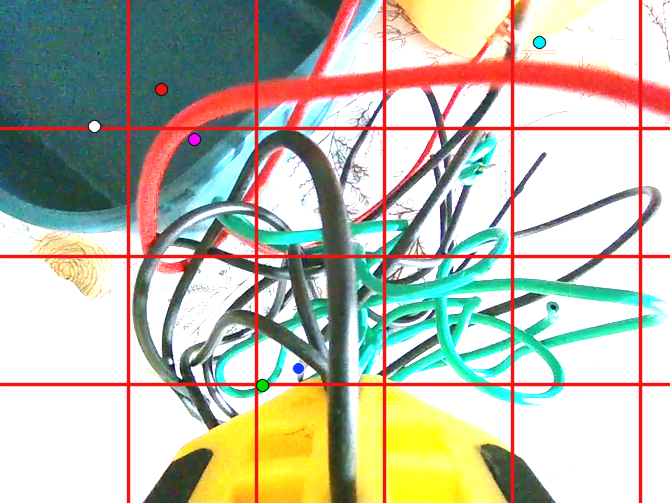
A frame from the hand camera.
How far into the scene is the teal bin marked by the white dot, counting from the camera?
Somewhere near 7.6 inches.

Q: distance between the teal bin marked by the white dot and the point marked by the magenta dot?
About 1.9 inches.

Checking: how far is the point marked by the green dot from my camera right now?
About 6.2 inches from the camera.

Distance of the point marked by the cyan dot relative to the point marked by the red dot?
Best guess: 7.4 inches.

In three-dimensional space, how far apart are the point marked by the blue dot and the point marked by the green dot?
Close to 0.6 inches.

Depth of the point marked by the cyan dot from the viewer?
About 7.9 inches.

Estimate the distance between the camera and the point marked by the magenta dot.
7.5 inches.

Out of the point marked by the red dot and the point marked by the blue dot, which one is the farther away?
It's the point marked by the red dot.

